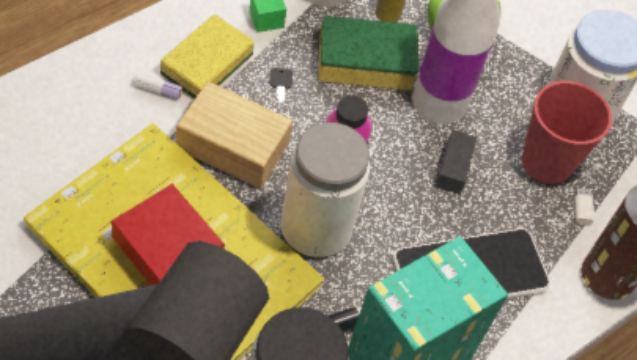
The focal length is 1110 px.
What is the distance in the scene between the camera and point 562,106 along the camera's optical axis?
1.131 metres

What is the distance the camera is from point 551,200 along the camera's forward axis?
3.733 feet

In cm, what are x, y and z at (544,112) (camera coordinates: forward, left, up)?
(113.3, -22.7, 6.8)

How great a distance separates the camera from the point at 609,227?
1026mm

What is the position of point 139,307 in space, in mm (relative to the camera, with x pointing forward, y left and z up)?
(596, 97, -69)

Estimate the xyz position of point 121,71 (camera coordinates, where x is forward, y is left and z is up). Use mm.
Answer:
(1166, 209, 115)

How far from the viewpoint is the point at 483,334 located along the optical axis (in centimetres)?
94.0

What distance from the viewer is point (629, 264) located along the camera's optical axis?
40.34 inches

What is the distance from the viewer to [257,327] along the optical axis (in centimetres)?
100.9

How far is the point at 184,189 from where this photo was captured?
1.078 metres

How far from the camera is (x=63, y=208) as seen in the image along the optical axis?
105.1 cm

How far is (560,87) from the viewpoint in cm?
111.0
